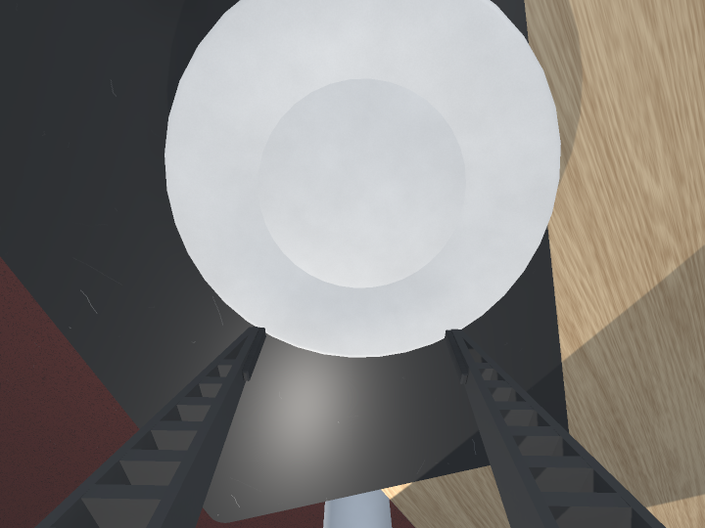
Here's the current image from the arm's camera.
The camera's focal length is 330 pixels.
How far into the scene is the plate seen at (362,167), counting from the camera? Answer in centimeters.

23.1 centimeters

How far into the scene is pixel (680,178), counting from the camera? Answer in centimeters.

24.0 centimeters

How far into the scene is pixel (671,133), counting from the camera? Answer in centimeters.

22.8 centimeters

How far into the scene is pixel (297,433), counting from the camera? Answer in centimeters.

33.7 centimeters

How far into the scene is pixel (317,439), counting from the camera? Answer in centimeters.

34.1 centimeters

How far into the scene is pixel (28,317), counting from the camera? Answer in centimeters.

108.8 centimeters

